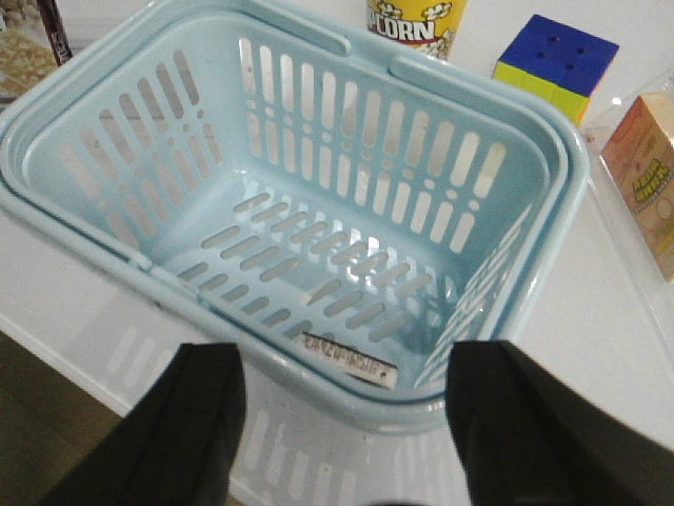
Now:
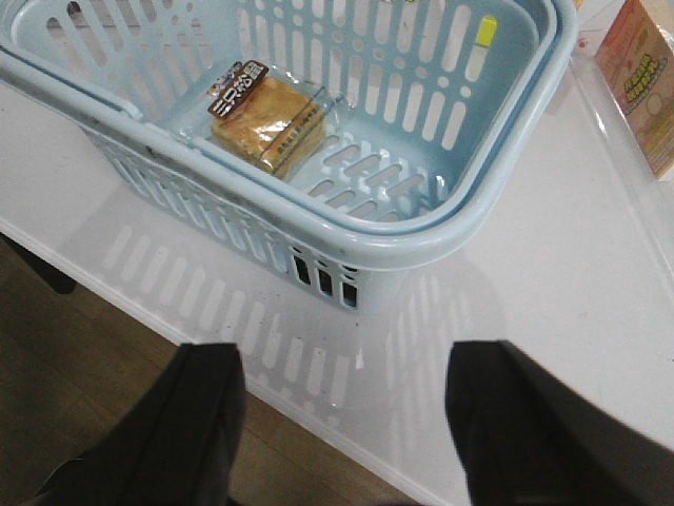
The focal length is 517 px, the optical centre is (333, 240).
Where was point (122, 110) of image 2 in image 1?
[131, 260]
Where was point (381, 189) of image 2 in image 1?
[389, 289]
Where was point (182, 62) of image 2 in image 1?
[192, 163]
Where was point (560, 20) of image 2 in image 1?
[571, 162]
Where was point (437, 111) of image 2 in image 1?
[445, 218]
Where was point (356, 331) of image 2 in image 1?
[363, 447]
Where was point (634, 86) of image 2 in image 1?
[643, 188]
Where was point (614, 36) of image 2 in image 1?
[621, 135]
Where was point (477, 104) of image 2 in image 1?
[486, 218]
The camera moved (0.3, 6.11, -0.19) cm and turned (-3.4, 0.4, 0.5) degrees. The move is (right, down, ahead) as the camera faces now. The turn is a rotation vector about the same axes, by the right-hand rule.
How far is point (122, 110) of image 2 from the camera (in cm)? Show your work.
Match in image 1: (131, 260)
Lens distortion: small
Corrected for the turn = (131, 260) rotated by (3.4, -0.4, -0.5) degrees = (127, 231)
Shift in y = 231 - 110 = 121 px
Pixels from centre = 231 - 240 = -9 px
Depth = (focal length * move down - pixels from centre * move ahead) / shift = (517 * 6.11 - (-9) * (-0.19)) / 121 = (3158.87 - 1.71) / 121 = 3157.16 / 121 = 26.1 cm
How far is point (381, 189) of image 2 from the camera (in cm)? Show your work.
Match in image 1: (389, 289)
Lens distortion: small
Corrected for the turn = (389, 289) rotated by (3.4, -0.4, -0.5) degrees = (385, 258)
Shift in y = 258 - 189 = 69 px
Pixels from centre = 258 - 240 = 18 px
Depth = (focal length * move down - pixels from centre * move ahead) / shift = (517 * 6.11 - 18 * (-0.19)) / 69 = (3158.87 - (-3.42)) / 69 = 3162.29 / 69 = 45.8 cm
